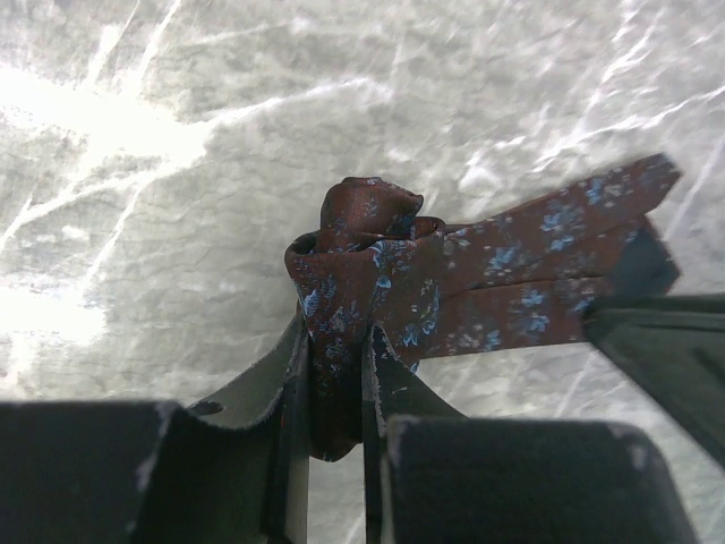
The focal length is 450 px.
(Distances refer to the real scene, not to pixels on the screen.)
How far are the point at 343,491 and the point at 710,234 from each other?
11.69 inches

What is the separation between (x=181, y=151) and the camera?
17.6 cm

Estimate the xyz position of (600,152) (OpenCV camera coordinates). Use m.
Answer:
(0.140, -0.071, 0.256)

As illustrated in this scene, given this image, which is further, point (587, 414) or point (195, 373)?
point (587, 414)

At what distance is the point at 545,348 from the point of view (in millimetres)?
262

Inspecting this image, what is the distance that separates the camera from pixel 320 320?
0.390 ft

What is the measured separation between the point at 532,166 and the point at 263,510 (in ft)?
0.738

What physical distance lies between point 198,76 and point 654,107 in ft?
0.852

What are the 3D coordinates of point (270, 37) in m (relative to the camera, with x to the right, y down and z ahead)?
(-0.037, -0.098, 0.181)

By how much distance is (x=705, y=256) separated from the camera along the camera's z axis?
0.999 ft

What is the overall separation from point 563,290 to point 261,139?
0.597ft

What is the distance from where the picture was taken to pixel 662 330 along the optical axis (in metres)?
0.154

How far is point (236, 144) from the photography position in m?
0.183

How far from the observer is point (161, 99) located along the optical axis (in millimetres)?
170

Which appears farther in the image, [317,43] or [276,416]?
[317,43]

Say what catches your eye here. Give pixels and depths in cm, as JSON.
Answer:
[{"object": "coil", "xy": [369, 244], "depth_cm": 13.4}]

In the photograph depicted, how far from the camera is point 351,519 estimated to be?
0.757 feet
